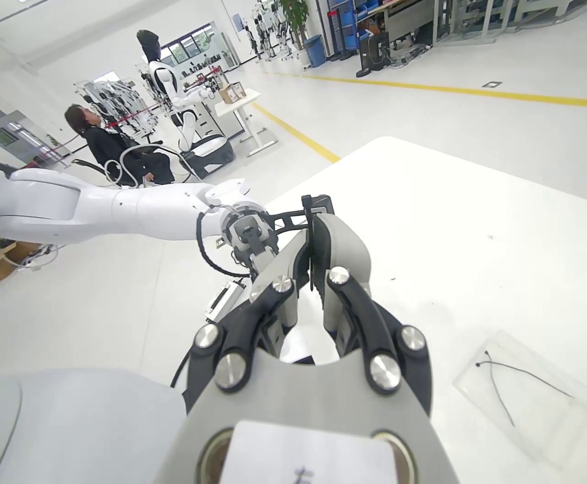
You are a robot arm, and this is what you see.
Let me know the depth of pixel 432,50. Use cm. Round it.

Approx. 301 centimeters.

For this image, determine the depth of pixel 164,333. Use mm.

Approx. 1350 millimeters.

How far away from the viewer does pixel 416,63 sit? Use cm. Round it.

Approx. 292 centimeters.

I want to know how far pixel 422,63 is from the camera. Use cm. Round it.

Approx. 285 centimeters.

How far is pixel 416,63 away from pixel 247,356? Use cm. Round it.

Approx. 402 centimeters.

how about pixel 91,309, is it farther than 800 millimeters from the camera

Yes.

